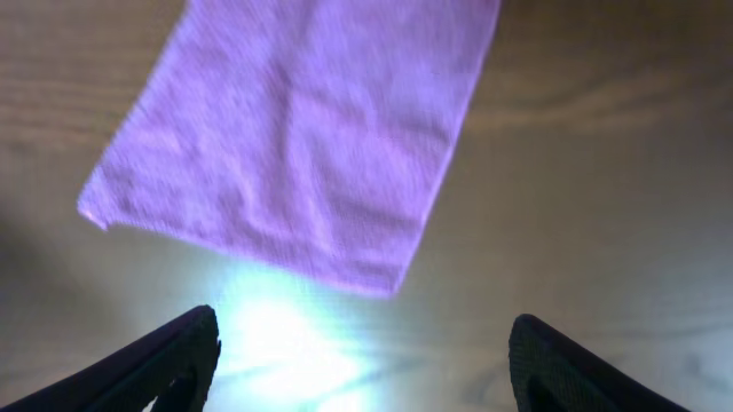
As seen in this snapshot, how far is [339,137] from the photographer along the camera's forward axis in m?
0.275

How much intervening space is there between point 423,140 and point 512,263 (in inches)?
4.60

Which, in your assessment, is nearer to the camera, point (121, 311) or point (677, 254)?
point (677, 254)

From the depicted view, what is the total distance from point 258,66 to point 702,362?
409mm

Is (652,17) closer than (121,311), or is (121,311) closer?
(652,17)

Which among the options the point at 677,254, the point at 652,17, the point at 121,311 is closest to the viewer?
the point at 652,17

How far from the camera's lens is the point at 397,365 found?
0.988 ft

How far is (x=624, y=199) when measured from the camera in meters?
0.273

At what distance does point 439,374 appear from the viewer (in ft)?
0.987

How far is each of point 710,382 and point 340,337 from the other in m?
0.293

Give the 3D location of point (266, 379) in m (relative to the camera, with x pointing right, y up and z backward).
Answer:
(-0.081, -0.146, -0.308)

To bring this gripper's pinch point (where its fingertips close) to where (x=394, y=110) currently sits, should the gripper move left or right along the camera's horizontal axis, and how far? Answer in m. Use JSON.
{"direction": "right", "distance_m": 0.023}

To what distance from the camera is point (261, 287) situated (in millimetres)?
296

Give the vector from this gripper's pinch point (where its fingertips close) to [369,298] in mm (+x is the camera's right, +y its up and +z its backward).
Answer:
(5, -39, -198)

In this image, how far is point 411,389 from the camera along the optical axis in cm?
30.4

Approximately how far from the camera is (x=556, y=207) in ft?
0.905

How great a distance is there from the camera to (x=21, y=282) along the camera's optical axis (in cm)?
30.6

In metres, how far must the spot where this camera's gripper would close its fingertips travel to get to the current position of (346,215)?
0.191

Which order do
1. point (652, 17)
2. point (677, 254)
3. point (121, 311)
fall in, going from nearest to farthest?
point (652, 17) < point (677, 254) < point (121, 311)

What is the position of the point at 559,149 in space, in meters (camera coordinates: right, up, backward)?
(0.143, 0.040, -0.269)

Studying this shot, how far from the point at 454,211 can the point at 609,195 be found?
11.5 cm

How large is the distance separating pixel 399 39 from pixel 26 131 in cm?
29.4

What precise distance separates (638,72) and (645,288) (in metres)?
0.161

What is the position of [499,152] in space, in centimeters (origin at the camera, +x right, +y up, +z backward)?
(10.0, 3.8, -27.2)

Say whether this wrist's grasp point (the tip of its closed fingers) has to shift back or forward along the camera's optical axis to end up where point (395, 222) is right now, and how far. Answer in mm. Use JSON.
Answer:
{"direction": "forward", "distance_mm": 188}

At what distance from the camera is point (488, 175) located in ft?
0.901
